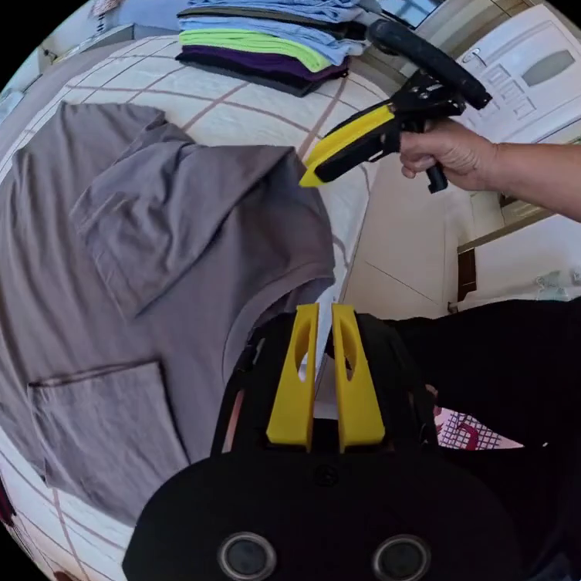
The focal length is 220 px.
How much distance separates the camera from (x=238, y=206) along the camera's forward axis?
9.71 inches

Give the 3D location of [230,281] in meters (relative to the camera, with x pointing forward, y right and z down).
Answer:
(0.234, -0.066, -0.011)

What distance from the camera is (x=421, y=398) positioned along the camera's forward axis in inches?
2.43

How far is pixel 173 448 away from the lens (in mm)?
172

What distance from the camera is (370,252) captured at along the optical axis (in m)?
1.038

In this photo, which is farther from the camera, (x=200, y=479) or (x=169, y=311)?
(x=169, y=311)

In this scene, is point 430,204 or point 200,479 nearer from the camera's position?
point 200,479

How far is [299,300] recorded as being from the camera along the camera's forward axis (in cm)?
24.8

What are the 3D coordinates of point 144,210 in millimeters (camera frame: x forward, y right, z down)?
(227, -182, -101)

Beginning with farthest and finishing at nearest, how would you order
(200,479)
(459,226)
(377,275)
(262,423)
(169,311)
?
(459,226) → (377,275) → (169,311) → (262,423) → (200,479)

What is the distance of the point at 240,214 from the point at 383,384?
235 mm

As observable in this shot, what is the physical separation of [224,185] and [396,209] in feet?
4.054

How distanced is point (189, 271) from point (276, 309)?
10.6 centimetres

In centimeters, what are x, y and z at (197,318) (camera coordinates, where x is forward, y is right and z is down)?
(21.7, -9.9, 2.8)

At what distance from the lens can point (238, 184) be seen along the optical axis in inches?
9.75

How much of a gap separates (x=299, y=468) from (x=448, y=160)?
0.242 meters

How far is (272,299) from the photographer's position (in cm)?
23.6

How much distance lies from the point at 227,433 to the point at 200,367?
164mm

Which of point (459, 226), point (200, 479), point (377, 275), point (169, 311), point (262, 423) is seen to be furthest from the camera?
point (459, 226)

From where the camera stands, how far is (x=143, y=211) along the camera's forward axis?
0.742ft

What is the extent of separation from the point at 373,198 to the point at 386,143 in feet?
3.765

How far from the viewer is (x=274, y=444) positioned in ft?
0.189

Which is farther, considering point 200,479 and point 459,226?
point 459,226
